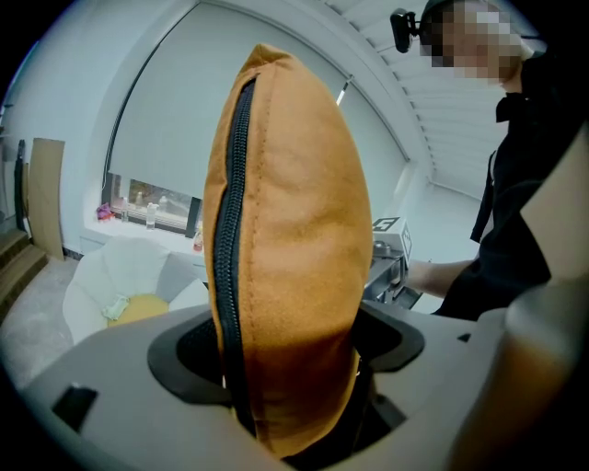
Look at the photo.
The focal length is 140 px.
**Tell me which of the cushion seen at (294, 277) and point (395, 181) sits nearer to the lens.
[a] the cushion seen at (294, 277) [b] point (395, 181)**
[a]

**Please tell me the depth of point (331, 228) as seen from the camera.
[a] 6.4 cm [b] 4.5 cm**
[a]

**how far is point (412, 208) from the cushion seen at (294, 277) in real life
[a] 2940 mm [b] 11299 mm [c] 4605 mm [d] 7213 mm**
[a]

